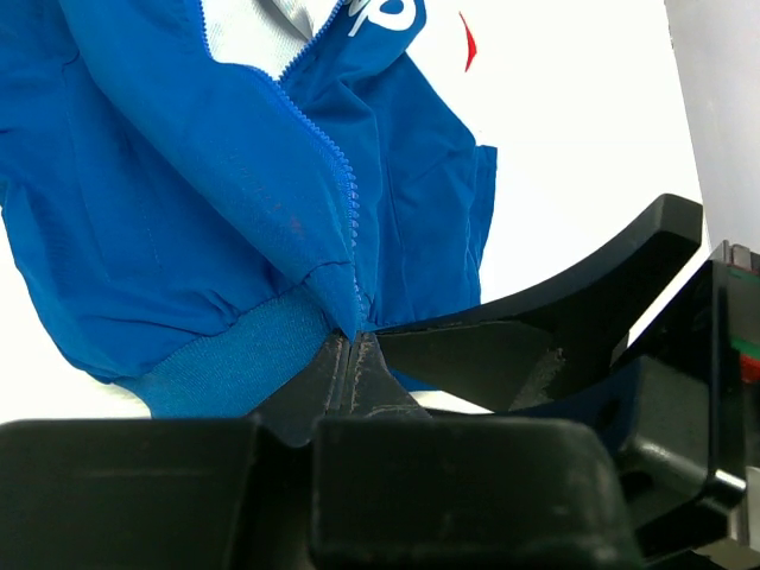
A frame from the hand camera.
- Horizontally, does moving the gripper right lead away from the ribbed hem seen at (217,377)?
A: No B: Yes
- B
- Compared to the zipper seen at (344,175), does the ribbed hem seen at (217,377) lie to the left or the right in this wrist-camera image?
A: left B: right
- A
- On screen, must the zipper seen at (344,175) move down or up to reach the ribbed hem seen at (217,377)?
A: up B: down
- B
